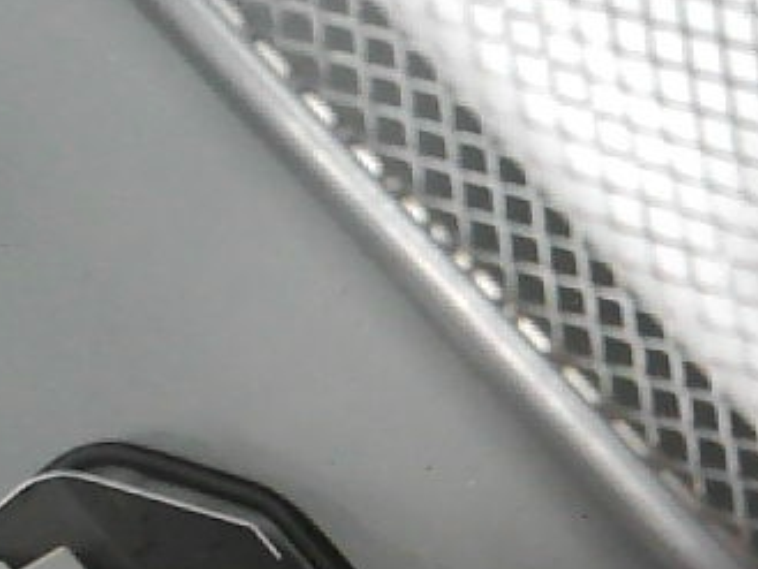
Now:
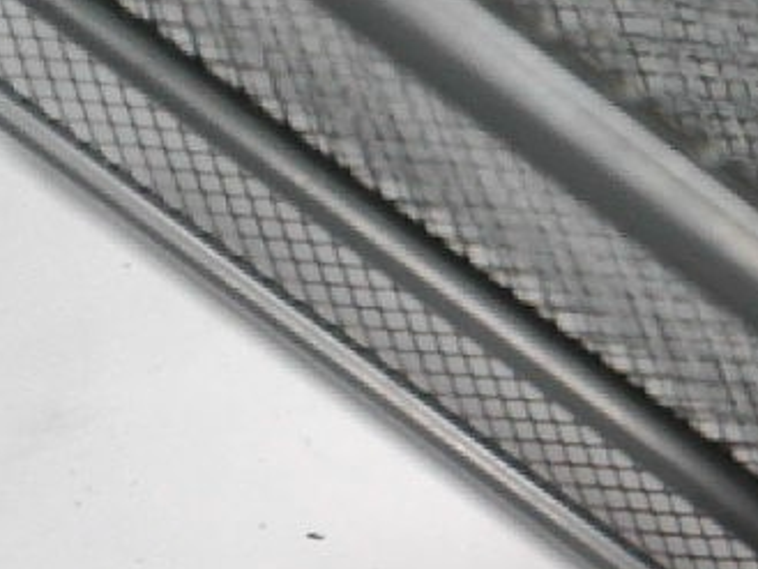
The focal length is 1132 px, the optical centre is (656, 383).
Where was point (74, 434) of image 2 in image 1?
out of view
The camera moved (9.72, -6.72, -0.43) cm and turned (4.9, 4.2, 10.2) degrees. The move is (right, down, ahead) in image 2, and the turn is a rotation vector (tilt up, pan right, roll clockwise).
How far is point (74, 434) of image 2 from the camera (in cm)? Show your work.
In image 1: out of view, so can't triangulate
Depth ≈ 21.3 cm
